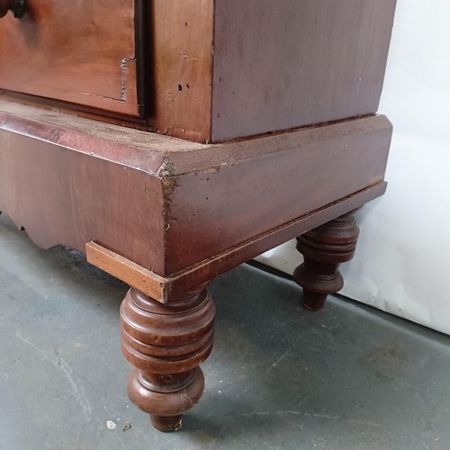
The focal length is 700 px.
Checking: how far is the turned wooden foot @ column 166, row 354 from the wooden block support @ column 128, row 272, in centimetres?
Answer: 12.6 cm
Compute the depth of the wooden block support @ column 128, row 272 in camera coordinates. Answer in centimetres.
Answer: 81.7 cm
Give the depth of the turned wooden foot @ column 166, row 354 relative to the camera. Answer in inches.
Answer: 34.3 in
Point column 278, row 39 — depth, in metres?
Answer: 0.871 m
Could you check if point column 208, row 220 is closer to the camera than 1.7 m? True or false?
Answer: True
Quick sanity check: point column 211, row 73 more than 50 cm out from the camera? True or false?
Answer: True
